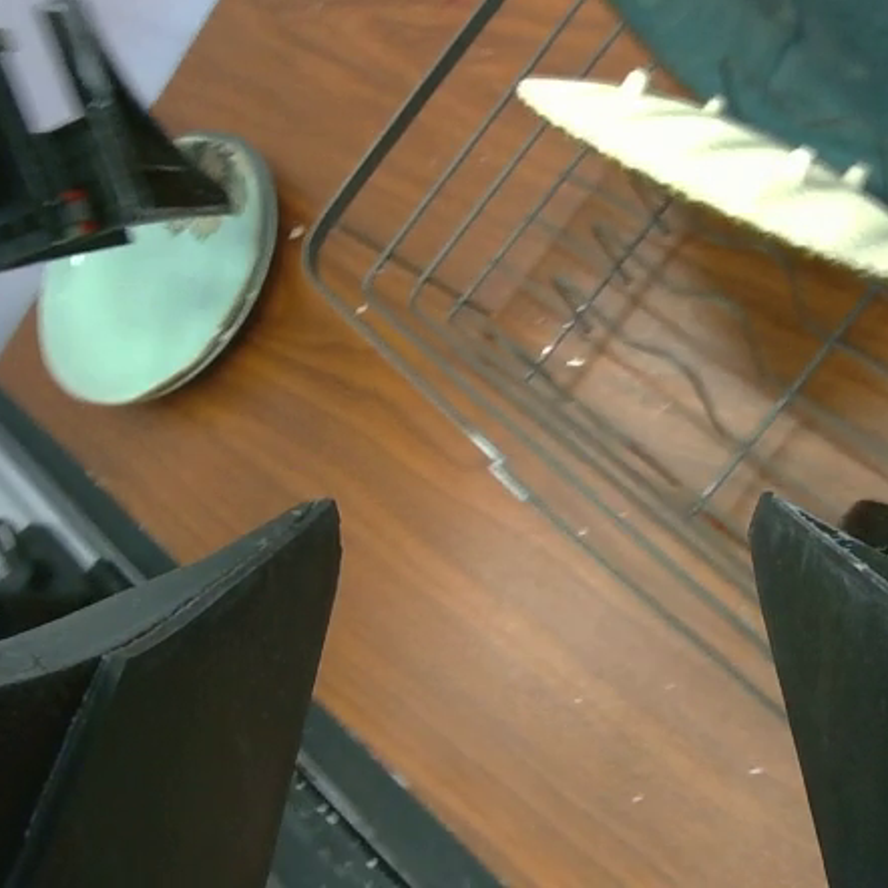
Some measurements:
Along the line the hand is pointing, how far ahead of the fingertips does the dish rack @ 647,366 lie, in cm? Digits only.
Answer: 19.1
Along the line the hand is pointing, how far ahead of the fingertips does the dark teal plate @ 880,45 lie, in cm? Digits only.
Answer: 16.3
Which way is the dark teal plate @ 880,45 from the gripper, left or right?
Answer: right
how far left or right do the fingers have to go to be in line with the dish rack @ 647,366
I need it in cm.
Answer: right: 5.0
